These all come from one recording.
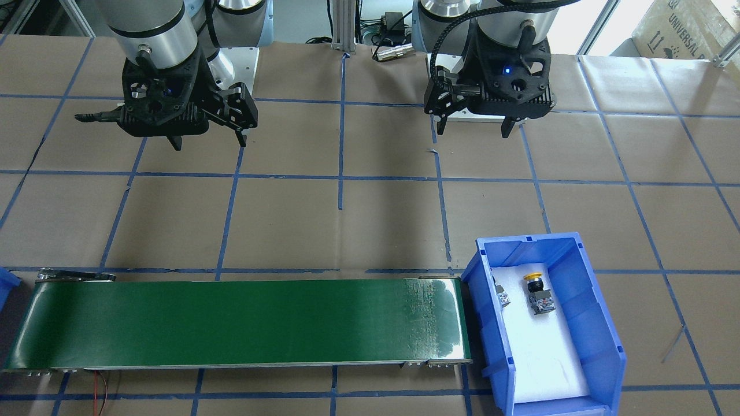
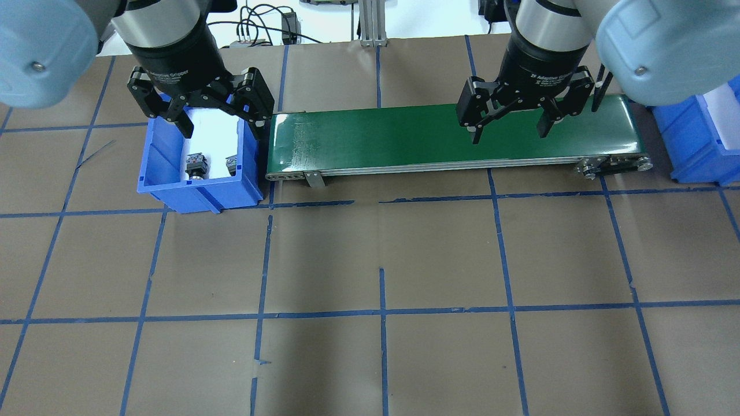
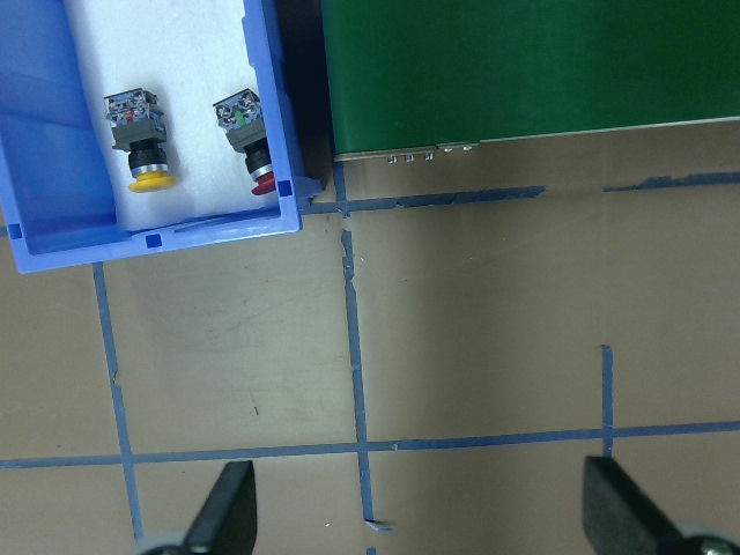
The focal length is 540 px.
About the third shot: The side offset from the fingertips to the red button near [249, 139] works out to 114 mm left.
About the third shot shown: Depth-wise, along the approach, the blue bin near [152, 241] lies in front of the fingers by 217 mm.
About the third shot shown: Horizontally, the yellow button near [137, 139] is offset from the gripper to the left.
